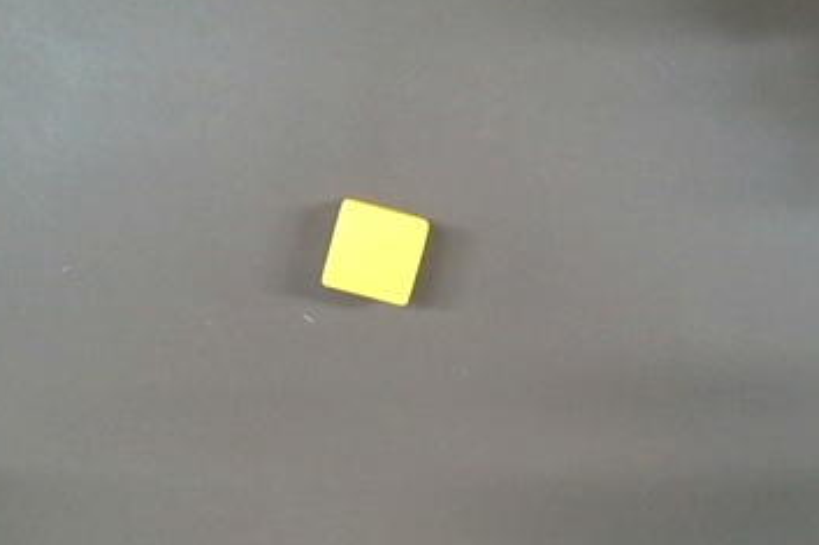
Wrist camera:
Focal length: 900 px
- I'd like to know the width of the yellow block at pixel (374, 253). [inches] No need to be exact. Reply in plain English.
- Close to 2 inches.
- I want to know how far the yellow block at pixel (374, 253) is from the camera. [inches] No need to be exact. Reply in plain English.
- 20 inches.
